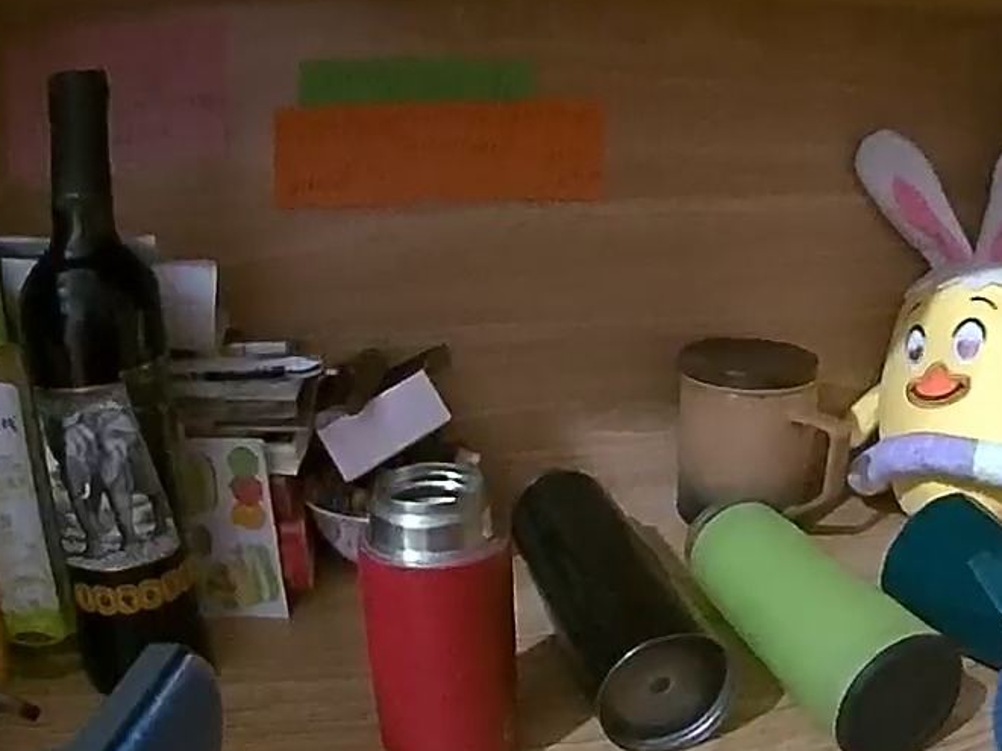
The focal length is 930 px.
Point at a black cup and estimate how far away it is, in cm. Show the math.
Position in the image: (617, 628)
Edges: (565, 647), (670, 577)
Size in the image = sqrt((670 - 565)^2 + (647 - 577)^2) = 126 px
Actual size ≈ 5.8 cm
Depth = focal length * actual size / size in the image = 930 * 5.8 / 126 = 42.8 cm
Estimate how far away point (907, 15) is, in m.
0.613
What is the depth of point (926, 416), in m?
0.574
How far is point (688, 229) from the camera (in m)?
0.621
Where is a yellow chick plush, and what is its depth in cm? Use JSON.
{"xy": [990, 395], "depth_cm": 54.8}
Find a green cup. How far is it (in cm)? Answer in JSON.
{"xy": [822, 628], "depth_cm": 39.1}
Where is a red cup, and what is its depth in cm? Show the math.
Position in the image: (441, 637)
Edges: (365, 623), (514, 614)
Size in the image = sqrt((514 - 365)^2 + (623 - 614)^2) = 149 px
Actual size ≈ 6.0 cm
Depth = focal length * actual size / size in the image = 930 * 6.0 / 149 = 37.4 cm
